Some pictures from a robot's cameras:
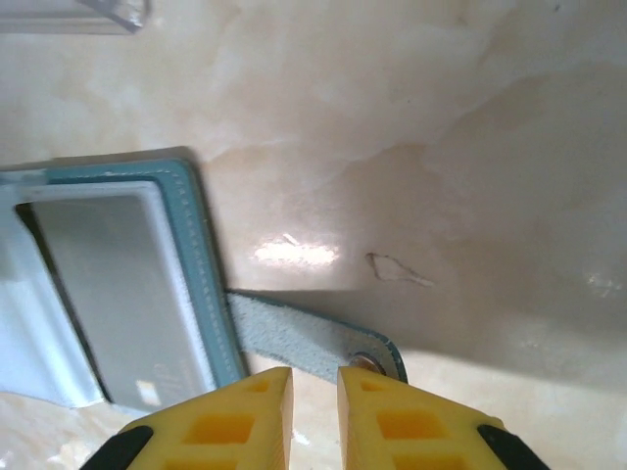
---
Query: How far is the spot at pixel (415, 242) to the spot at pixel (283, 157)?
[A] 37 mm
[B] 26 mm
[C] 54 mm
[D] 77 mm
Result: A
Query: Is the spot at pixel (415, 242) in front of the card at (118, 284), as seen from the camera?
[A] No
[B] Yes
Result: B
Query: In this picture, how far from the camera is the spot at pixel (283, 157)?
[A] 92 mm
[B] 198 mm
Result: A
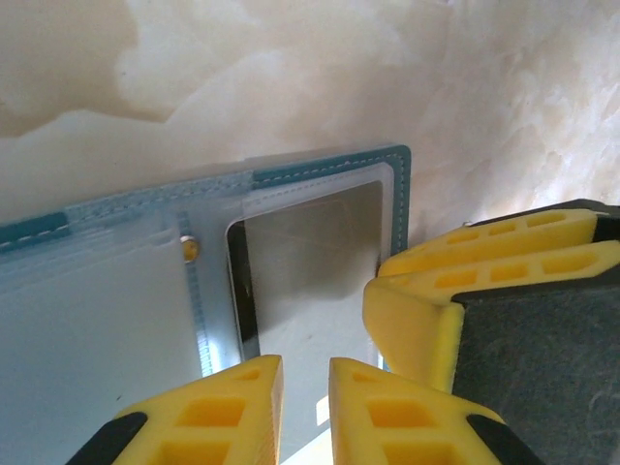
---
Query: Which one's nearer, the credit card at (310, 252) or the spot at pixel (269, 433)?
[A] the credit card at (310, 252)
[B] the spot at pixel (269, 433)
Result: B
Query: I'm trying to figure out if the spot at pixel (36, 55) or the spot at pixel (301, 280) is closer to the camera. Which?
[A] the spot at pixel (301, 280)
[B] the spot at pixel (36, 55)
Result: B
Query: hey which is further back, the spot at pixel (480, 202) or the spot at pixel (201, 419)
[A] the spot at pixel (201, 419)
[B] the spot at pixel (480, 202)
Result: B
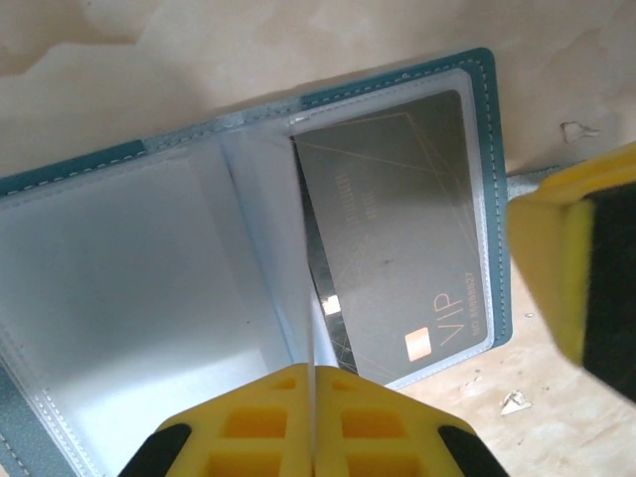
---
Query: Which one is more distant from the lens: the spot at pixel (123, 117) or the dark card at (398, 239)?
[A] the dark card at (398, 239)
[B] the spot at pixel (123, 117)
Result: A
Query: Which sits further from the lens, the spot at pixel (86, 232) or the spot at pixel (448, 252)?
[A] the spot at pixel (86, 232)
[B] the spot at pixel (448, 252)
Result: B
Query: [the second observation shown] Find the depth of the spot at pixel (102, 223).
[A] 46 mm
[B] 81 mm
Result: B
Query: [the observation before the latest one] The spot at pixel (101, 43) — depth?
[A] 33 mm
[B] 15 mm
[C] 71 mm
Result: C
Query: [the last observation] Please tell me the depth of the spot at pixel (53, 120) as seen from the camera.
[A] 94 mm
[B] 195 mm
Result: A
